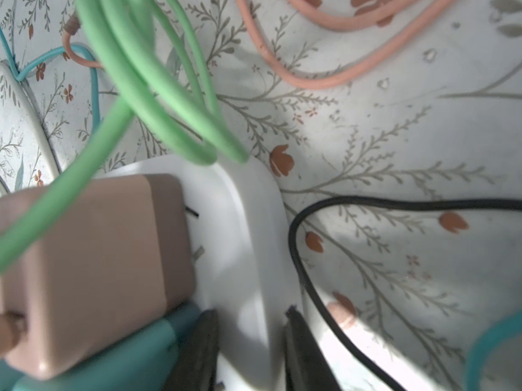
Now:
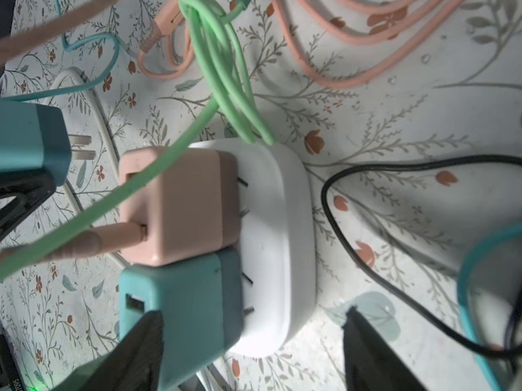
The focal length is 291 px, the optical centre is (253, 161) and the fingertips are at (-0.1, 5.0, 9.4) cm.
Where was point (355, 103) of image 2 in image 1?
[333, 113]
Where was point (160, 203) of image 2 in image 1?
[43, 281]
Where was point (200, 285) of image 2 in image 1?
[143, 377]
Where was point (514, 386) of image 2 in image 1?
out of view
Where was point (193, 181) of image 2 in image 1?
[106, 228]
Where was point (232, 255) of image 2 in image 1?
[191, 311]
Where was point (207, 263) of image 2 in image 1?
[151, 339]
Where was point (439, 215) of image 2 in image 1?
[441, 270]
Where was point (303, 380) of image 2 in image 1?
out of view
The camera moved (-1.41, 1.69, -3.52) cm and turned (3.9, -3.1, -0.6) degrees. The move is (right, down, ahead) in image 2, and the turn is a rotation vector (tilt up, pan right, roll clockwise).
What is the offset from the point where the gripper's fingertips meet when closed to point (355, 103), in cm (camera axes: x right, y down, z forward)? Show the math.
In image 1: (333, 113)
Lens distortion: small
With the camera's turn undone = (333, 113) rotated by (-3.9, 3.1, 0.6) degrees = (350, 133)
Parallax in y = 133 - 103 = 30 px
Pixels from centre = 133 - 161 = -28 px
Depth = (focal length * move down - pixels from centre * move ahead) / parallax = (291 * 1.69 - (-28) * (-3.52)) / 30 = (491.79 - 98.56) / 30 = 393.23 / 30 = 13.1 cm
Right of the camera ~ 4.6 cm
Down from the camera ~ -2.4 cm
Offset = (right, down, depth) - fingertips = (4.6, -2.4, 13.1) - (-0.1, 5.0, 9.4) = (4.7, -7.4, 3.7) cm
Would the fingertips close on that exact spot? no
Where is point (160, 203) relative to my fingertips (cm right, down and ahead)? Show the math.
In image 1: (43, 281)
Lens distortion: small
With the camera's turn undone = (43, 281) rotated by (-3.9, 3.1, 0.6) degrees = (59, 298)
Parallax in x = 59 - 160 = -101 px
Pixels from centre = 59 - 253 = -194 px
Depth = (focal length * move right - pixels from centre * move ahead) / parallax = (291 * (-1.41) - (-194) * (-3.52)) / (-101) = (-410.31 - 682.88) / (-101) = -1093.19 / (-101) = 10.8 cm
Right of the camera = (x - centre x) * depth / focal length = (160 - 253) * 10.8 / 291 = -3.5 cm
Down from the camera = (y - centre y) * depth / focal length = (203 - 161) * 10.8 / 291 = 1.6 cm
Offset = (right, down, depth) - fingertips = (-3.5, 1.6, 10.8) - (-0.1, 5.0, 9.4) = (-3.4, -3.4, 1.4) cm
Would the fingertips close on that exact spot? no
